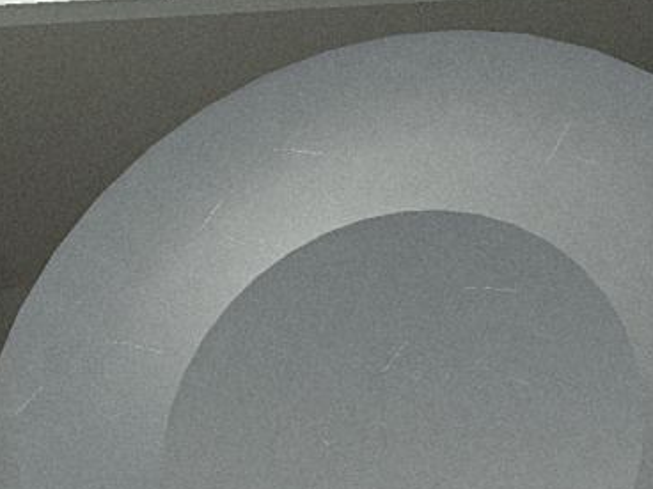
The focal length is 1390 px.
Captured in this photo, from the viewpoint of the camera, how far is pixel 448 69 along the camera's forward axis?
1.249 feet

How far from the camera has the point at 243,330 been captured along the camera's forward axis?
0.38m

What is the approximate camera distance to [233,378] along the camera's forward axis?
373 millimetres

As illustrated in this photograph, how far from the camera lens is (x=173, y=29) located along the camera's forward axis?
1.565 ft

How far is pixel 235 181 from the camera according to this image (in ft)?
1.29

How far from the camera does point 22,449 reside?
0.37m

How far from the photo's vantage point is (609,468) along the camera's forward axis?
32.3cm

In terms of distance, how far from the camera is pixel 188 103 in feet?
1.63

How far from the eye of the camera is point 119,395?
377mm
